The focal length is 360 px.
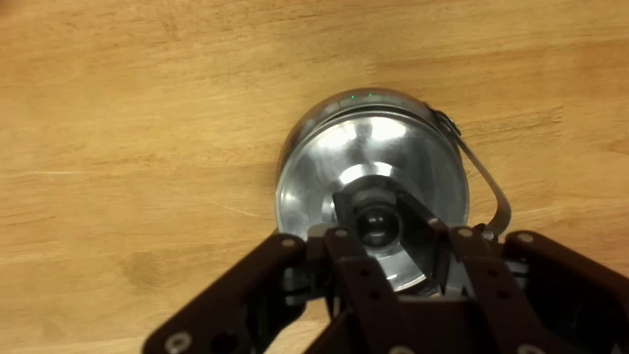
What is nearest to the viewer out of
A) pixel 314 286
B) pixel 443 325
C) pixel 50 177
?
pixel 443 325

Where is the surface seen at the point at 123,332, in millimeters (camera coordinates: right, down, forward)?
(-165, 132, 310)

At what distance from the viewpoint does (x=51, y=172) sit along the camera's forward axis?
0.278 m

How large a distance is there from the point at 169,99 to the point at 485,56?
0.742ft

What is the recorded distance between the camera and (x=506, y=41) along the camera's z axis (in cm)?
24.7

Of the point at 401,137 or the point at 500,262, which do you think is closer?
the point at 500,262

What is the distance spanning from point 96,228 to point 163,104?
11.6 cm

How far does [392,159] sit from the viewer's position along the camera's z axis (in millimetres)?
169

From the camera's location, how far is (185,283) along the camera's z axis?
29.7 centimetres

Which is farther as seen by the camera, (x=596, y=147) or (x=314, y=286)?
(x=596, y=147)

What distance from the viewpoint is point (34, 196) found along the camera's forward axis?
0.283 m

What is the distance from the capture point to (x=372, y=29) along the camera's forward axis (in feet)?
0.813

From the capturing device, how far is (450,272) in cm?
11.4

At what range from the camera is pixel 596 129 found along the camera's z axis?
0.852ft

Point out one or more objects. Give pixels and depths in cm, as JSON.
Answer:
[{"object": "silvery lid", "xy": [373, 147], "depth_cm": 16.8}]

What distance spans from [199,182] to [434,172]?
0.180 m

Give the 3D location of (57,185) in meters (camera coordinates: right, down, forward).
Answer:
(-0.200, 0.005, 0.280)

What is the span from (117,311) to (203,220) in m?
0.114
